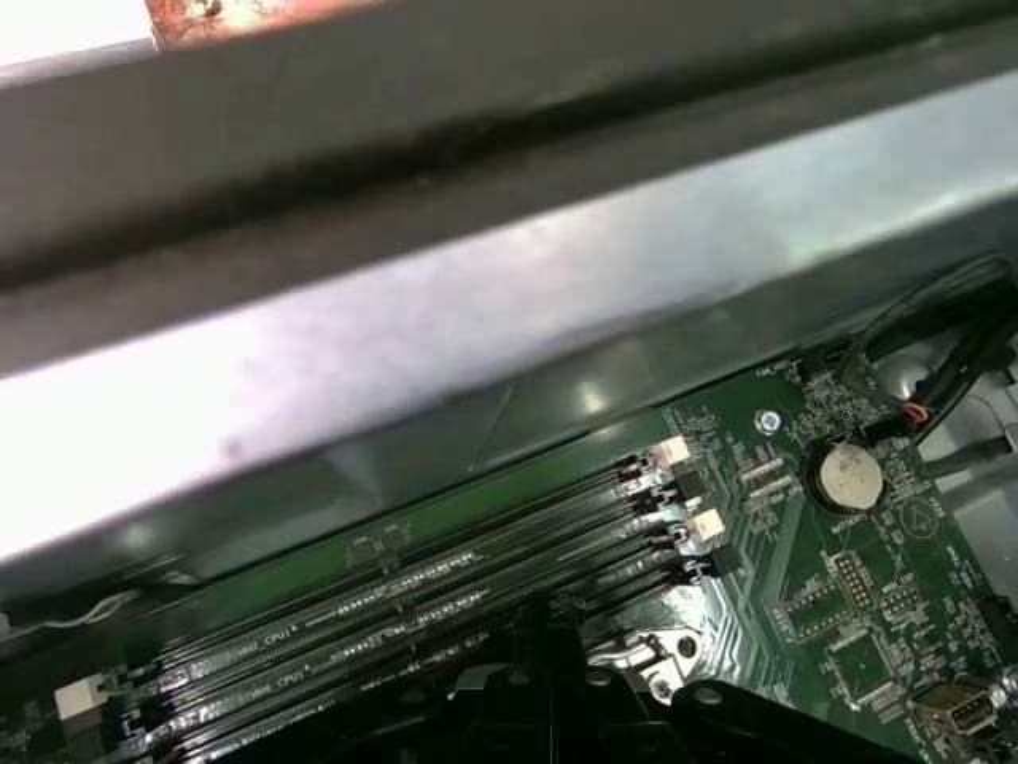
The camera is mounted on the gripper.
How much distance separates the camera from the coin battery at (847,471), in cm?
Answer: 18.5 cm
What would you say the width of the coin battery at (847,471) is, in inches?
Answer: 0.9 in
